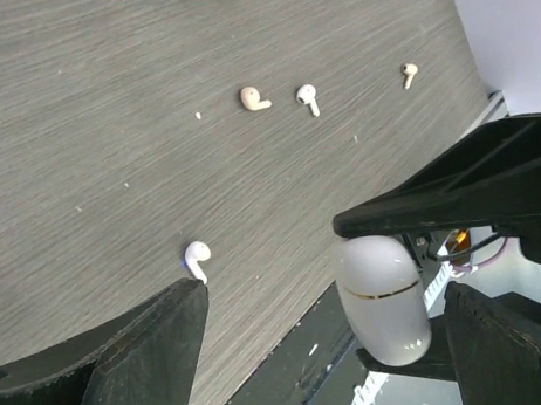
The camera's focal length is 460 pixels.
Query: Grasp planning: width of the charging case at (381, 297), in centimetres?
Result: About 2.6 centimetres
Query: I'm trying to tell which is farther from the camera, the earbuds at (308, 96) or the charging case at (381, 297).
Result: The earbuds
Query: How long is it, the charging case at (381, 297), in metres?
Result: About 0.044 metres
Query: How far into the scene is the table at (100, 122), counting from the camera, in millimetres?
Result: About 295 millimetres
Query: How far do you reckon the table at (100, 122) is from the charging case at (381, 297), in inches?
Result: About 9.6 inches
